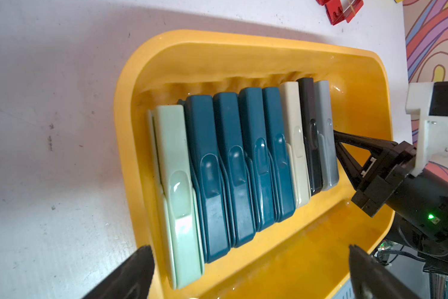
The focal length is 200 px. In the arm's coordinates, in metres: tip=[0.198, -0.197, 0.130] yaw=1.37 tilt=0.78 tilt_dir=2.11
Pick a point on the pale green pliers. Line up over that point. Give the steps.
Pale green pliers: pixel (177, 185)
Where the gripper would land: (187, 214)
Offset right in the image ≈ -0.009 m
Offset up in the image ≈ 0.023 m
Image right, in the arm's axes = (cos(yaw), sin(yaw)) = (cos(1.37), sin(1.37)) = (0.199, 0.980)
Image up, in the arm's axes = (-sin(yaw), cos(yaw)) = (-0.980, 0.199)
Move = offset right * image right + offset up * image up = -0.009 * (0.199, 0.980) + 0.023 * (-0.980, 0.199) = (-0.024, -0.004) m
Target = tip + move = (0.198, -0.197) + (-0.024, -0.004) = (0.174, -0.201) m
Length of the move = sqrt((-0.024)^2 + (-0.004)^2) = 0.024 m
Lined up already (within 0.02 m)? 0.024 >= 0.02, so no
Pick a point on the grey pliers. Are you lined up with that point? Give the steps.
Grey pliers: pixel (326, 135)
Where the gripper would land: (187, 214)
Offset right in the image ≈ 0.183 m
Offset up in the image ≈ 0.066 m
Image right, in the arm's axes = (cos(yaw), sin(yaw)) = (cos(1.37), sin(1.37)) = (0.199, 0.980)
Image up, in the arm's axes = (-sin(yaw), cos(yaw)) = (-0.980, 0.199)
Move = offset right * image right + offset up * image up = 0.183 * (0.199, 0.980) + 0.066 * (-0.980, 0.199) = (-0.028, 0.192) m
Target = tip + move = (0.198, -0.197) + (-0.028, 0.192) = (0.170, -0.005) m
Length of the move = sqrt((-0.028)^2 + 0.192^2) = 0.194 m
Lined up (within 0.02 m)? 0.194 >= 0.02, so no
